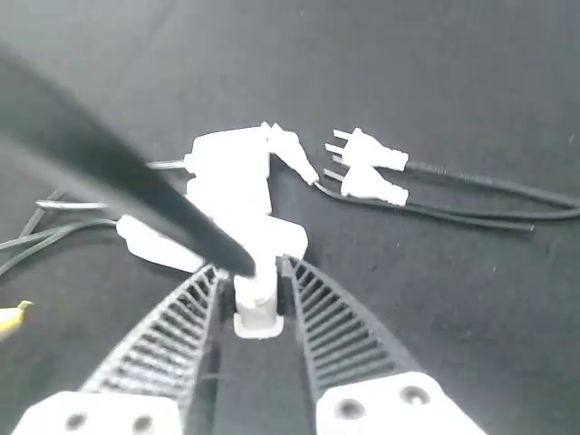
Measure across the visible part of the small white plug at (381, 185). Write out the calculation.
Actual size: about 3.9 cm
Edge pixels: (344, 179), (407, 190)
Size in the image = sqrt((407 - 344)^2 + (190 - 179)^2) = 64 px
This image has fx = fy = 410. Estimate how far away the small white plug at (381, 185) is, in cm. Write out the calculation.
Distance = focal length * actual size / size in the image = 410 * 3.9 / 64 = 25.0 cm
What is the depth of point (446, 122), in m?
0.276
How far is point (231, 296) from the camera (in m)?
0.120
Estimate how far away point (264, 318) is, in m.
0.122
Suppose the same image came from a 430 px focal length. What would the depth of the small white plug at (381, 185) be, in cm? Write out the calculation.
Distance = focal length * actual size / size in the image = 430 * 3.9 / 64 = 26.2 cm
